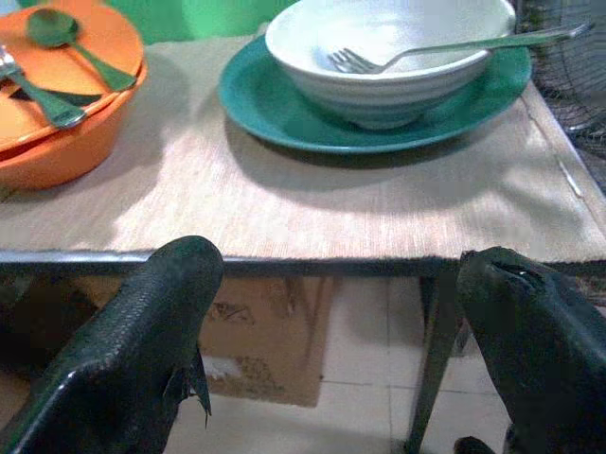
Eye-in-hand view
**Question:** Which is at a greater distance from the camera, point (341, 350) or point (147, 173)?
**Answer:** Out of point (341, 350) and point (147, 173), the one further from the camera is point (341, 350).

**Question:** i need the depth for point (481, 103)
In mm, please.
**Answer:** The camera's distance to point (481, 103) comes out to 240 mm.

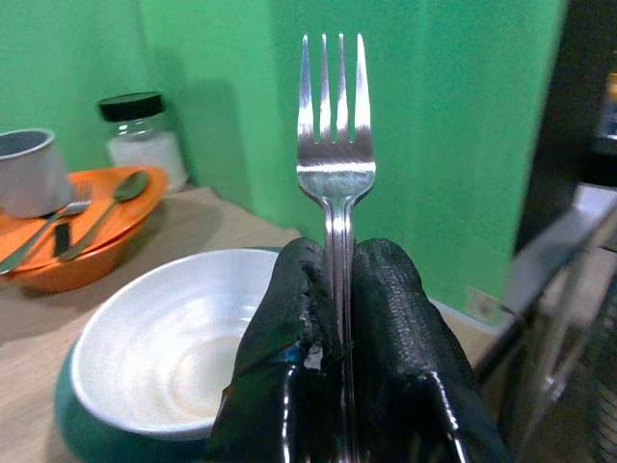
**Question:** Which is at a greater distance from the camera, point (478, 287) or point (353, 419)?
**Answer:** Out of point (478, 287) and point (353, 419), the one further from the camera is point (478, 287).

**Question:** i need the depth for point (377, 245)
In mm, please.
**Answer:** The camera's distance to point (377, 245) comes out to 89 mm.

